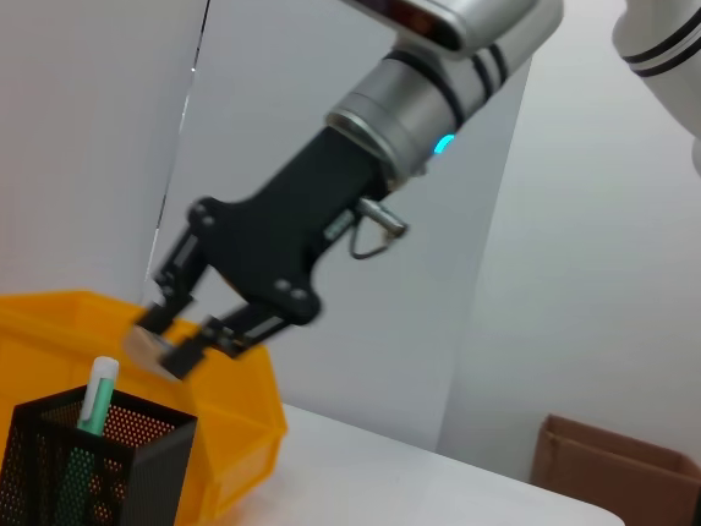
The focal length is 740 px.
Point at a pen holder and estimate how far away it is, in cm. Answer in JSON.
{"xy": [66, 476], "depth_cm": 36.3}
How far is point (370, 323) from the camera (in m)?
0.916
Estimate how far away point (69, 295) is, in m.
0.636
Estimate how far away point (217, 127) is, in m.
0.955
